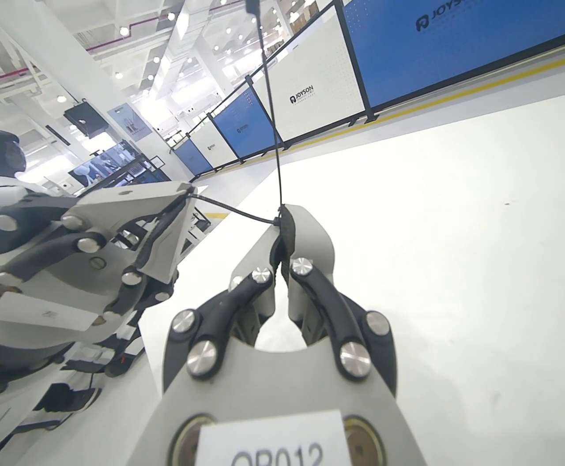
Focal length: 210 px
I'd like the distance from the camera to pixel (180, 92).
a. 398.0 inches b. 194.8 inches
b.
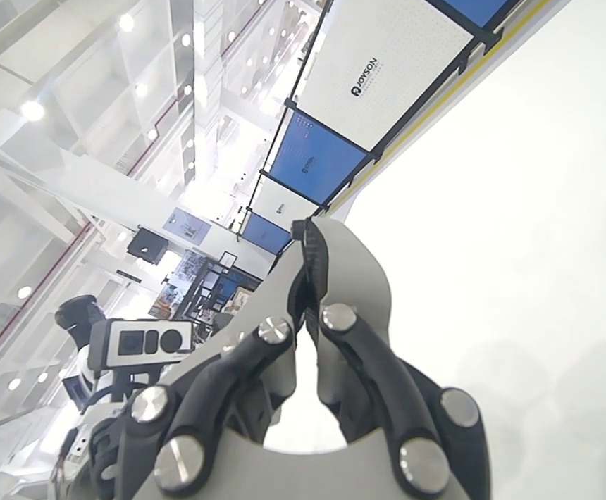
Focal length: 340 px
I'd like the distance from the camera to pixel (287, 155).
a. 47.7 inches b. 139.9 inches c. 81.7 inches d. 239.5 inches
b.
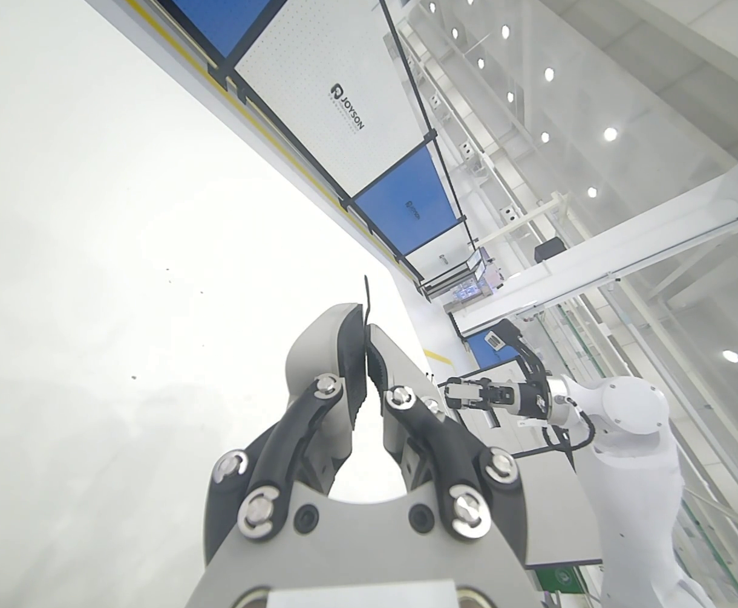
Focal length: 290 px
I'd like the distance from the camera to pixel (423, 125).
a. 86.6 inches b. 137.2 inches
a.
